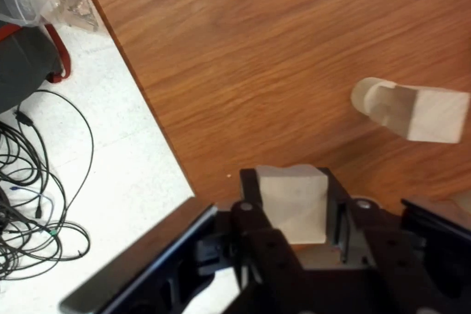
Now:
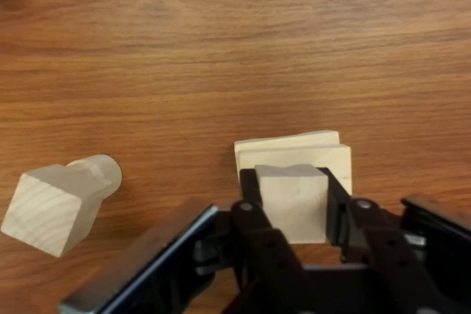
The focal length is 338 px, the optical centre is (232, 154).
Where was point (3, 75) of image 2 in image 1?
[265, 44]
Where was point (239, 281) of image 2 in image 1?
on the gripper
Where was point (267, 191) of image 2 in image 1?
moved
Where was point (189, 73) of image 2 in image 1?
out of view
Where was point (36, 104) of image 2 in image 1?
[299, 58]
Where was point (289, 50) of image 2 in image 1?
out of view
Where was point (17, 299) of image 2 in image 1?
hidden
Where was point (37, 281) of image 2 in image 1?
hidden
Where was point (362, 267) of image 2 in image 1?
on the gripper
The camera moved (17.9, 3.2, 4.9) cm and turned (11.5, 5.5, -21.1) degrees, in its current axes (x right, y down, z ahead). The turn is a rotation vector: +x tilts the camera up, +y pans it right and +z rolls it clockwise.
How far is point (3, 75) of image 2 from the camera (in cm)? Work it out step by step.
Same point in image 1: (265, 44)
Lens distortion: small
Corrected for the turn = (265, 44) rotated by (-11.5, -5.5, 21.1) degrees = (256, 127)
Shift in x = 256 - 3 = 253 px
Pixels from centre = 256 - 232 = 24 px
Depth = (focal length * move right - pixels from centre * move ahead) / shift = (338 * 17.9 - 24 * 4.9) / 253 = (6050.2 - 117.6) / 253 = 5932.6 / 253 = 23.4 cm
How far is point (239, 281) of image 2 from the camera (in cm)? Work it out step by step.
Same point in image 1: it moves with the camera, so can't triangulate
Depth by eye ≈ 11.6 cm
